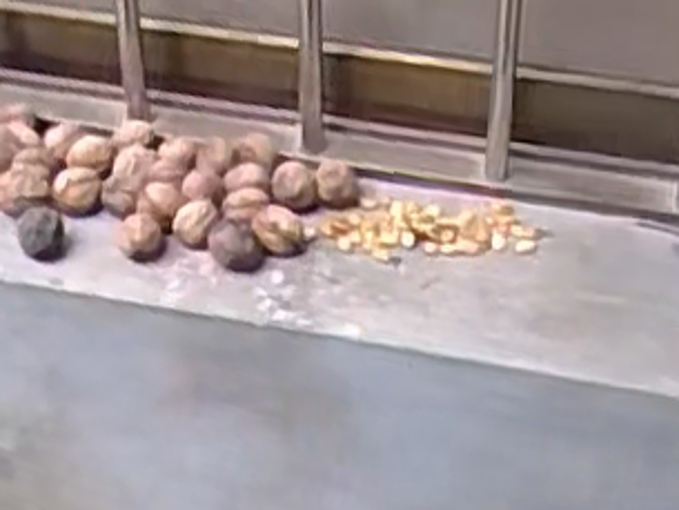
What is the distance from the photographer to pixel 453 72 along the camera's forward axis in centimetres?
98.0

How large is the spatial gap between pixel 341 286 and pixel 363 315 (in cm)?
3.2

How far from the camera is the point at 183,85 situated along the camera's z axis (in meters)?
1.067

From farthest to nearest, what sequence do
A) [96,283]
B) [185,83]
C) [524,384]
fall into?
[185,83], [96,283], [524,384]

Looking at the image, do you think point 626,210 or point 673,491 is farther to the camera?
point 626,210

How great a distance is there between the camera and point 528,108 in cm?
102.7

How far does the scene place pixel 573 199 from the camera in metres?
0.953

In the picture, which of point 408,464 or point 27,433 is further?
point 27,433

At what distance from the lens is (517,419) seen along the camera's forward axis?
2.725 ft

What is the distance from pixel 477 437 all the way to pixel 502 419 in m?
0.024

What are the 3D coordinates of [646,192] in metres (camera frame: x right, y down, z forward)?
(0.219, -0.044, 0.951)

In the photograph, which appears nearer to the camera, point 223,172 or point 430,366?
point 430,366

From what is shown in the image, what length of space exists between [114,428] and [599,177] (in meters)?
0.389

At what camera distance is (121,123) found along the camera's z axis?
1.004 meters

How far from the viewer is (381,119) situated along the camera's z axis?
102.8 cm

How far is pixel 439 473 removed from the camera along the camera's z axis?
0.877 meters

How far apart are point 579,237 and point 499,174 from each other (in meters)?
0.082

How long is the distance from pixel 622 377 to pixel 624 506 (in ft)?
0.325

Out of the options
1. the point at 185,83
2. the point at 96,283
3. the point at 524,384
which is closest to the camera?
the point at 524,384

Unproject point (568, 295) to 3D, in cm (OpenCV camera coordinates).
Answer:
(15.3, 2.7, 88.5)

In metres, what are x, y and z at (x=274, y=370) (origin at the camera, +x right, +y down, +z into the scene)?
(-0.042, 0.075, 0.865)

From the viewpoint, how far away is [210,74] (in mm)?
1051

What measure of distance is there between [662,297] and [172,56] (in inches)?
16.94
